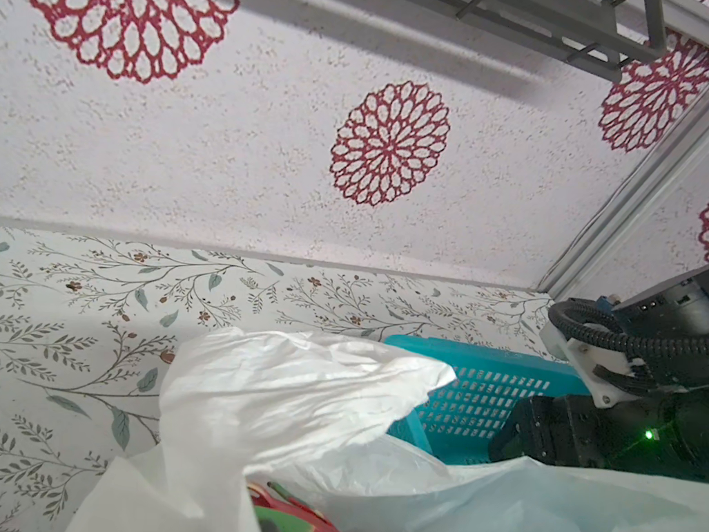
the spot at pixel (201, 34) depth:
476 mm
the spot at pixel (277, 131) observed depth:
580 mm
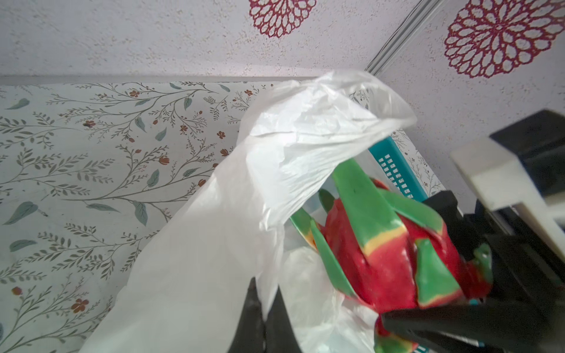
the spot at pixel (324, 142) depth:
123 mm
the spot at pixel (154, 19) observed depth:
353 mm
